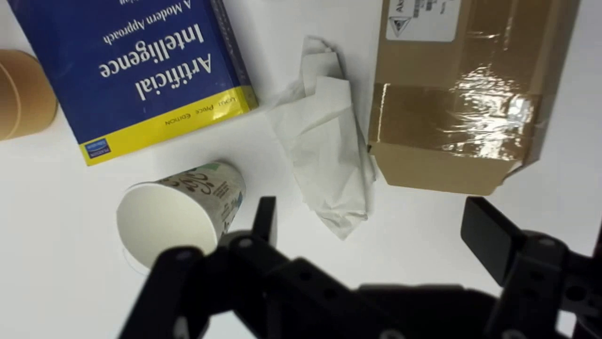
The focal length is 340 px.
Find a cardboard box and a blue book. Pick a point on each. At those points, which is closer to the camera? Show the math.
Cardboard box: pixel (452, 112), depth ~ 27.9 cm
Blue book: pixel (141, 71), depth ~ 31.7 cm
Compare the depths: 27.9 < 31.7
Closer to the camera: cardboard box
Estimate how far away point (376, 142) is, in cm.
30.7
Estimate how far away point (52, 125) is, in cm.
40.4
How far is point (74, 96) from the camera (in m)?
0.33
